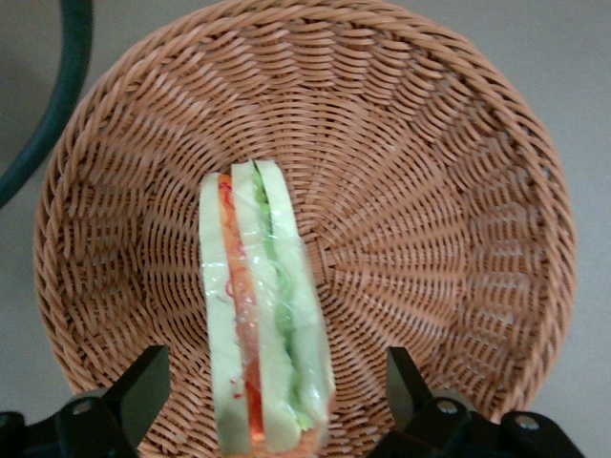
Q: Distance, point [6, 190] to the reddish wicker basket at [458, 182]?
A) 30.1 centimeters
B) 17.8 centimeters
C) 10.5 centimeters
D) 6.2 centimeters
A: A)
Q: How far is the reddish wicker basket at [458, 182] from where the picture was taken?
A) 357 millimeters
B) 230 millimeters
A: B)
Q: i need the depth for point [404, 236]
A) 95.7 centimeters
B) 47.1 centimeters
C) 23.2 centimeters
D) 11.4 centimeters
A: C)
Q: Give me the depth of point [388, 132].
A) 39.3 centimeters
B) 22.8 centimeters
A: B)
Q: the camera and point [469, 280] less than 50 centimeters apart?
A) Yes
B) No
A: A)
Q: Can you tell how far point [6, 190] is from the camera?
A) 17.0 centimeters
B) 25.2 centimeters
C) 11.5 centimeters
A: B)
